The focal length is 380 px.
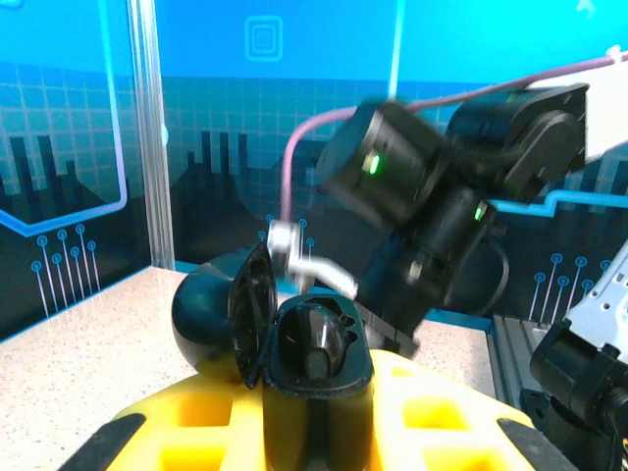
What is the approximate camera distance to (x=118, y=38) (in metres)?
0.725

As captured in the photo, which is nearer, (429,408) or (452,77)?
(429,408)

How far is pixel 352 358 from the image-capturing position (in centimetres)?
7.0

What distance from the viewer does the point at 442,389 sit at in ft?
0.229

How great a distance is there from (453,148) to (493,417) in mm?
200

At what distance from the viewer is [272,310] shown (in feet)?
0.288

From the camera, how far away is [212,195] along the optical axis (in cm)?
83.4

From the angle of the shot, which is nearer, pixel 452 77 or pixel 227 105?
pixel 452 77

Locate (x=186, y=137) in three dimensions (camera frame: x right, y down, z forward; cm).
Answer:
(-27.1, -20.7, 81.2)

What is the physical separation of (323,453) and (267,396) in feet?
0.042

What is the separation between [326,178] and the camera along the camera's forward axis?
0.239 meters

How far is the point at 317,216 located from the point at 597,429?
534 millimetres

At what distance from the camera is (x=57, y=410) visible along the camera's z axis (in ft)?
1.481

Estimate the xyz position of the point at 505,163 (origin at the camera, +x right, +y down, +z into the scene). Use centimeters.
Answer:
(11.7, -4.4, 23.1)

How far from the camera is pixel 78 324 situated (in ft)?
2.060

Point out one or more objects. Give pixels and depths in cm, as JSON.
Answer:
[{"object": "glossy black earbud", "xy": [322, 341], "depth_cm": 6.6}, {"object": "black charging case", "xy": [312, 388], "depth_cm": 6.2}]

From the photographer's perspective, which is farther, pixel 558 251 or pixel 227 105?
pixel 227 105

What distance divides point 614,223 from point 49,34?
0.955m
